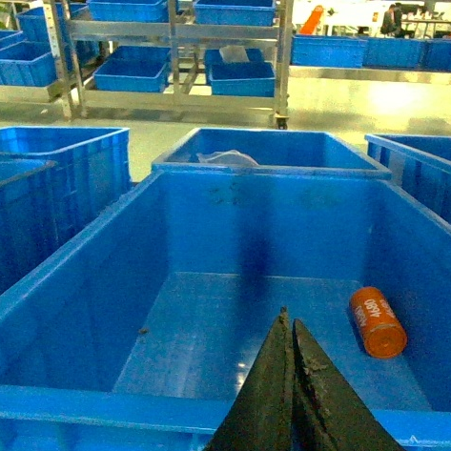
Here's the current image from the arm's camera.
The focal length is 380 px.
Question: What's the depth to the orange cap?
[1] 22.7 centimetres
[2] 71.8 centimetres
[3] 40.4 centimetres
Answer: [3]

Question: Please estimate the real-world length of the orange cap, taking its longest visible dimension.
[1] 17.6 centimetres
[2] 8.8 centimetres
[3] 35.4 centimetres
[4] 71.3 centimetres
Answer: [2]

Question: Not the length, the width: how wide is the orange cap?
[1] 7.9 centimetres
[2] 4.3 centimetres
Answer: [2]

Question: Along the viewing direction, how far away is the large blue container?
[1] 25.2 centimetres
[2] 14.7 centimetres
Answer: [2]

